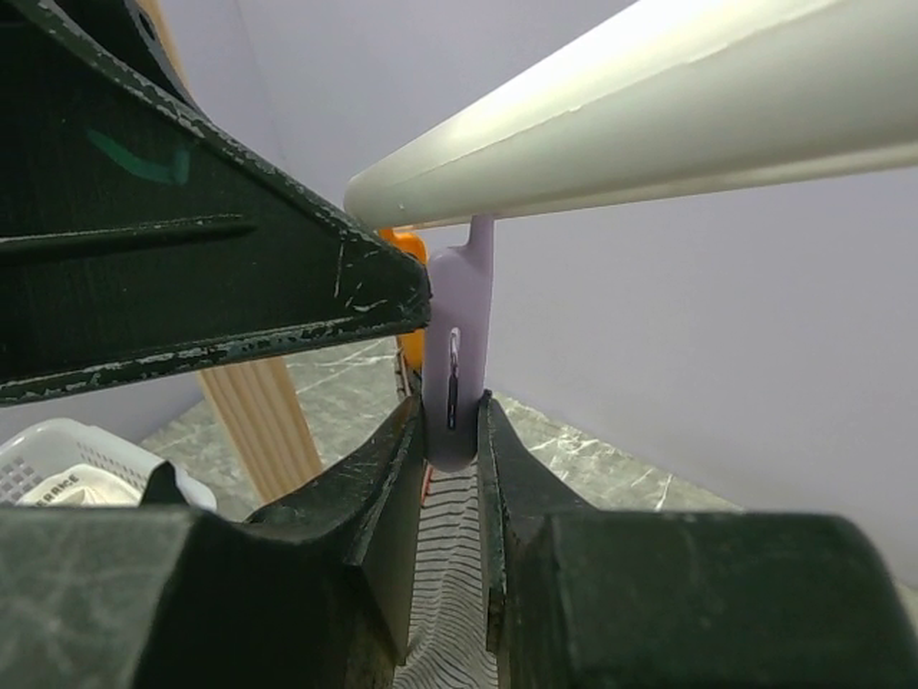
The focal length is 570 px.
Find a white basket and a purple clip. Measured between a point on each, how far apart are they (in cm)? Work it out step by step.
White basket: pixel (52, 445), depth: about 55.9 cm
Purple clip: pixel (461, 272), depth: about 12.4 cm
Gap across the image: about 43.4 cm
Depth gap = 55.9 - 12.4 = 43.5 cm
Total distance = sqrt(gap across the image^2 + depth gap^2) = sqrt(43.4^2 + 43.5^2) = 61.4 cm
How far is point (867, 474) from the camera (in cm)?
45.1
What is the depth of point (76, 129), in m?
0.091
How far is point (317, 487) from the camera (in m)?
0.088
